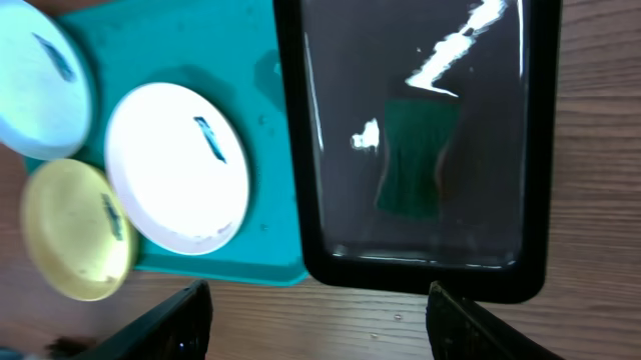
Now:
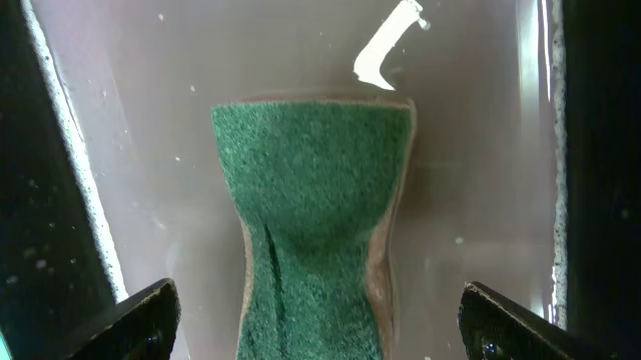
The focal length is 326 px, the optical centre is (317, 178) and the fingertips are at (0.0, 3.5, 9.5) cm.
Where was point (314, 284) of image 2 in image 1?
[414, 171]
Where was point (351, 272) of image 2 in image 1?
[429, 168]
